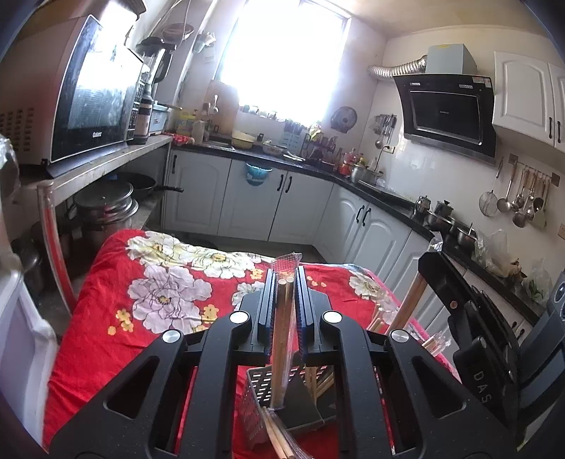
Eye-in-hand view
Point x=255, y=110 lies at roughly 1.79 m from the camera.
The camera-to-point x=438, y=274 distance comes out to 0.11 m.
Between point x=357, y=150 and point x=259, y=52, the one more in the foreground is point x=259, y=52.
